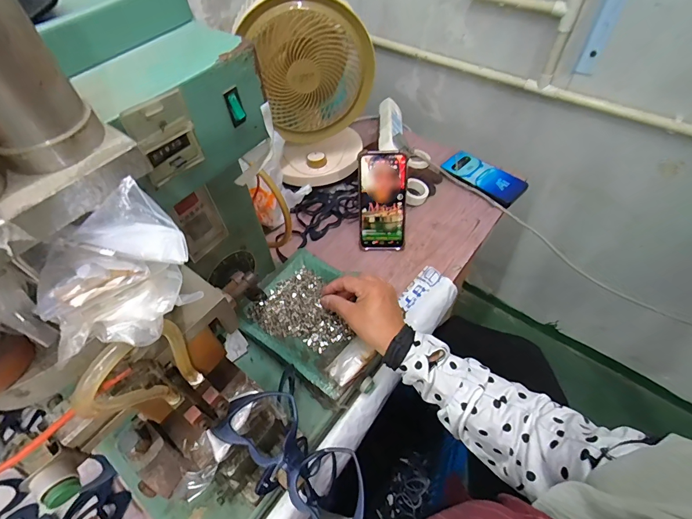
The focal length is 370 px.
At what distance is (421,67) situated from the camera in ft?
3.113

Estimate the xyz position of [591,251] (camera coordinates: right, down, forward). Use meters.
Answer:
(0.676, -0.023, 1.020)

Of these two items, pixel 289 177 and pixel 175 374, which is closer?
pixel 175 374

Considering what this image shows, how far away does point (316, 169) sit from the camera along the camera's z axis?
2.330 ft

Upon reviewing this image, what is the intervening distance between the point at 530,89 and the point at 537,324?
845mm

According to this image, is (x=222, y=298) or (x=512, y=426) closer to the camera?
(x=222, y=298)

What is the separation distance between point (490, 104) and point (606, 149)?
27.1cm

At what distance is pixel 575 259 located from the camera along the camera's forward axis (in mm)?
1076

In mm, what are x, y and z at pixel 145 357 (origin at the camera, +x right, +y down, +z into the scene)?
(-129, 63, 238)

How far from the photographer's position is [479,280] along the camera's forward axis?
1368 mm

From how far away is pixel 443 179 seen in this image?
756mm

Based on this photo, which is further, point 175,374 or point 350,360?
point 350,360

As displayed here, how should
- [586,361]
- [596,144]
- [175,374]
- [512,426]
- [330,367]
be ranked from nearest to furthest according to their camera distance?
1. [175,374]
2. [512,426]
3. [330,367]
4. [596,144]
5. [586,361]

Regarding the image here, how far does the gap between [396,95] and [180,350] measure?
1013mm

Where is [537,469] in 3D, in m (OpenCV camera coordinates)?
(0.188, 0.205, 0.362)

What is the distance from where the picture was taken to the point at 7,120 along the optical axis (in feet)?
0.450

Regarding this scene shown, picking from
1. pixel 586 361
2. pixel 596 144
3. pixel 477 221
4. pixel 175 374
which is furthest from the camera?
pixel 586 361

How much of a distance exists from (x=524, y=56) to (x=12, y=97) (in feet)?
2.901

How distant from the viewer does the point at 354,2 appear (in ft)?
3.089

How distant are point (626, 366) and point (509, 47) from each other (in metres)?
1.053

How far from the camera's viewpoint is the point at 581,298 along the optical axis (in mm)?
1114

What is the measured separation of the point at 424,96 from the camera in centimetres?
100.7

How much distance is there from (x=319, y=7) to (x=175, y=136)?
15.32 inches
